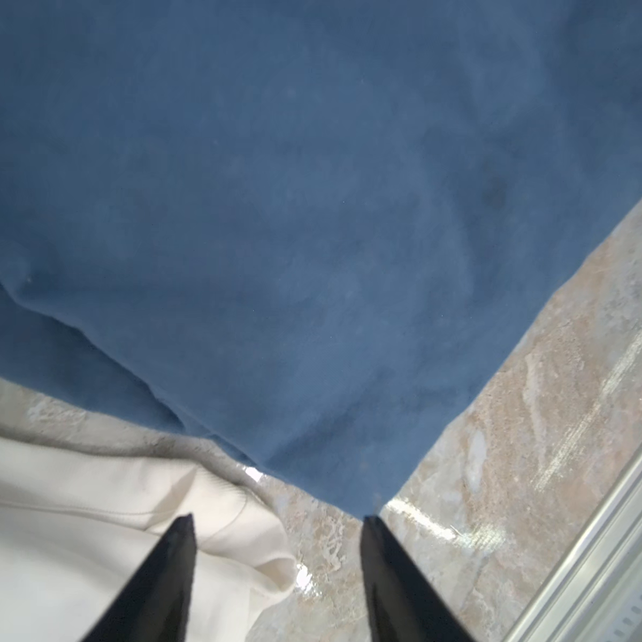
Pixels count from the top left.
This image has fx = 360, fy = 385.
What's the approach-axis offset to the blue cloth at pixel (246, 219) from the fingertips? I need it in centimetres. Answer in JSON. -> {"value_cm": 5.8}
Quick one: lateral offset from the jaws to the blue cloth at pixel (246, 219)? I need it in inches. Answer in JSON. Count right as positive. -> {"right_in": -0.4}
